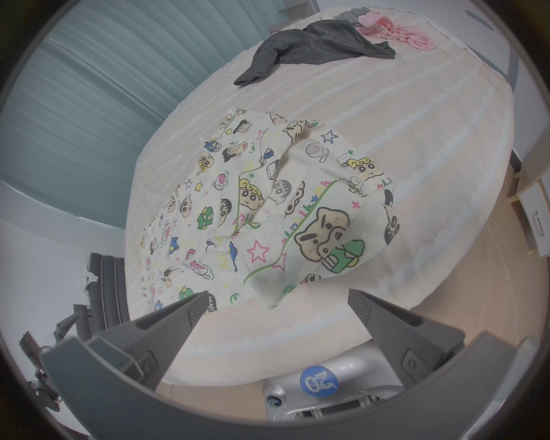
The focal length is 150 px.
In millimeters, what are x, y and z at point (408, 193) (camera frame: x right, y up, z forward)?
(164, 33, 142)

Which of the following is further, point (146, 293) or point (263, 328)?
point (146, 293)

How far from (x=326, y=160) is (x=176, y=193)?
0.37m

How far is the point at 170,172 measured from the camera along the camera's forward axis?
0.43 m

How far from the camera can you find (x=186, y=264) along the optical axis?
0.805 feet

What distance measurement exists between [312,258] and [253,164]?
19.6 centimetres

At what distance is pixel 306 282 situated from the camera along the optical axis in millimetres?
166

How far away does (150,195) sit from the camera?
473mm

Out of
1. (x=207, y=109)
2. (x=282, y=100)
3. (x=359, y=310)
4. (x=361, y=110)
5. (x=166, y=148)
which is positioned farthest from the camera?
(x=166, y=148)

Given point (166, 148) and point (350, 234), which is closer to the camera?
point (350, 234)

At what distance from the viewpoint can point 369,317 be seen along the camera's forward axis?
65 mm

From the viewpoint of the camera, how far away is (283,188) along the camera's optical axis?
0.22 m

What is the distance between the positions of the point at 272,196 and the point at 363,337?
220 millimetres

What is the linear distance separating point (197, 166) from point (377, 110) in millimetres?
383

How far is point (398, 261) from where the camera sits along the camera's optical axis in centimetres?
13.2

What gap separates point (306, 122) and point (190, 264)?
30.4cm

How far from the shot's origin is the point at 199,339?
0.680 feet

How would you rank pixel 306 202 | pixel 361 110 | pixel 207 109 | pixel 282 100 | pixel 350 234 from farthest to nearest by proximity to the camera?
pixel 207 109, pixel 282 100, pixel 361 110, pixel 306 202, pixel 350 234

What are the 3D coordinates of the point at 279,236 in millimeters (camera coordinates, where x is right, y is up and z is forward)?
(6, -18, 163)

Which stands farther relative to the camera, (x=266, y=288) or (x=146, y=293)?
(x=146, y=293)

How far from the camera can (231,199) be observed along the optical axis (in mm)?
241

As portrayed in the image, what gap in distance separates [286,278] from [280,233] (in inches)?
1.94

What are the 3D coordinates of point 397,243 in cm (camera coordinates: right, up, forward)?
(13.8, -2.6, 13.7)
